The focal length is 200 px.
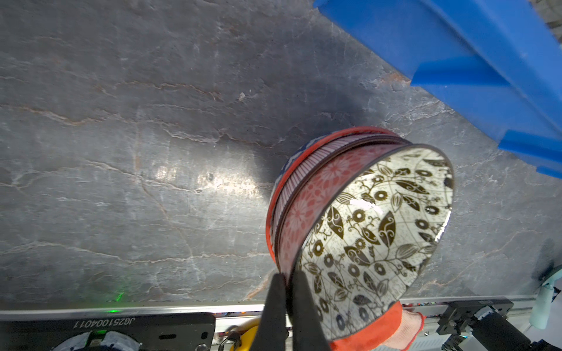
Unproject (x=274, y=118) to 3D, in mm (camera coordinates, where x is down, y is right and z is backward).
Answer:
(-41, -8, -158)

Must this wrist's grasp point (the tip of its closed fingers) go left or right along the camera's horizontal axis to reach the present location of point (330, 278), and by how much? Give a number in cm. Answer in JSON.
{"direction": "right", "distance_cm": 3.5}

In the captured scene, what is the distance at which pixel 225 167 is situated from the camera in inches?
6.38

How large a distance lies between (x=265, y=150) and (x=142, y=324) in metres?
0.186

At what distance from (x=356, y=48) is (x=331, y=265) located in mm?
160

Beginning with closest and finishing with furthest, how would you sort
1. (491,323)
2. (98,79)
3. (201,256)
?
(98,79)
(201,256)
(491,323)

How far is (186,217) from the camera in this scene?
0.552 ft

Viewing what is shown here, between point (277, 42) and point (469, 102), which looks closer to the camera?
point (277, 42)

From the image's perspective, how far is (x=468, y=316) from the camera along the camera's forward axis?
1.211 ft

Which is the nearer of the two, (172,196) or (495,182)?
(172,196)

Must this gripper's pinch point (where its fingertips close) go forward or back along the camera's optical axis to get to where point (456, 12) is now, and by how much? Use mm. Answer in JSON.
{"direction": "back", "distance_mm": 24}

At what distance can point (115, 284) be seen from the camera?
17.3 centimetres

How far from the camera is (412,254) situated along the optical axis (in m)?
0.143

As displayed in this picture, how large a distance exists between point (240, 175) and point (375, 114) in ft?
0.433

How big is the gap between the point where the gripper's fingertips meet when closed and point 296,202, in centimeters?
3.8

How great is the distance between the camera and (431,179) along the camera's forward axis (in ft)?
0.401

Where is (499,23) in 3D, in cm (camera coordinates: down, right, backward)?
(-4.9, 7.5, -6.9)

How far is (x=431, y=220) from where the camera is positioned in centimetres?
13.6

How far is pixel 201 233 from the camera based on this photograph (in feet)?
0.582

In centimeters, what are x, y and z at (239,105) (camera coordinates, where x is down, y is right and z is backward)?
(-4.7, -3.4, -14.8)

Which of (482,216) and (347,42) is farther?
(482,216)

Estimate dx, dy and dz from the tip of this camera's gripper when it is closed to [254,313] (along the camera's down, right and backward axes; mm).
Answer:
(104, -34, -139)

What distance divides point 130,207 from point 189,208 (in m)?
0.042

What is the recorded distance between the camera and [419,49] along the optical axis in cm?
12.3

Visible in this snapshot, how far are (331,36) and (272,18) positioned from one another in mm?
45

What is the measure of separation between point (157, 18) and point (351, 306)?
0.214 m

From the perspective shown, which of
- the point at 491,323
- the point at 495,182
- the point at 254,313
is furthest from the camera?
the point at 491,323
